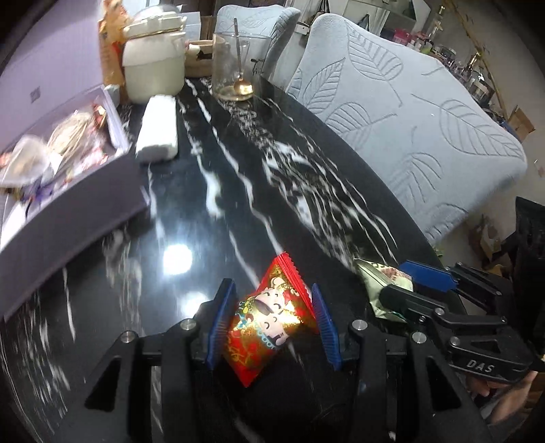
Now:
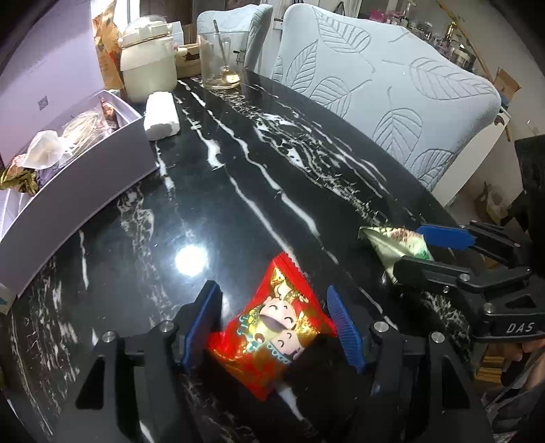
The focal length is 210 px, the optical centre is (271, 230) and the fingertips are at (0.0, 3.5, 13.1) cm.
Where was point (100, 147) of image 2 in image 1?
[88, 180]
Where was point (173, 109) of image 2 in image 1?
[172, 126]
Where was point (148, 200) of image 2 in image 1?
[135, 249]
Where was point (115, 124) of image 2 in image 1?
[106, 136]
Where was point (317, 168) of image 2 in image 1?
[327, 229]
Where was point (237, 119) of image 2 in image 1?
[244, 146]
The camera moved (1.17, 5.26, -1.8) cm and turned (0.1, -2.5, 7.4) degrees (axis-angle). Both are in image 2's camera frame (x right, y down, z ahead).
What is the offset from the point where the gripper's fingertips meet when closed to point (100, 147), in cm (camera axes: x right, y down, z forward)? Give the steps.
Same point in image 1: (88, 180)
Lens distortion: too large to triangulate
Depth by eye ≈ 11.4 cm
Right of the camera ≈ -13.5 cm
Down from the camera ≈ -6.5 cm
From the fingertips = (right, down, depth) - fingertips = (-13.5, -6.5, 11.4) - (0.0, 3.5, 13.1) = (-13.5, -10.0, -1.7) cm
Is that point where the fingertips would close? no
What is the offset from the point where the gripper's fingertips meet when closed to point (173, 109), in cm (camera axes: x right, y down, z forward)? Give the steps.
Same point in image 1: (172, 126)
Lens distortion: too large to triangulate
Depth by eye ≈ 21.7 cm
Right of the camera ≈ -12.8 cm
Down from the camera ≈ -15.7 cm
From the fingertips = (right, down, depth) - fingertips = (-12.8, -15.7, 21.7) - (0.0, 3.5, 13.1) = (-12.8, -19.2, 8.6) cm
Is that point where the fingertips would close? no
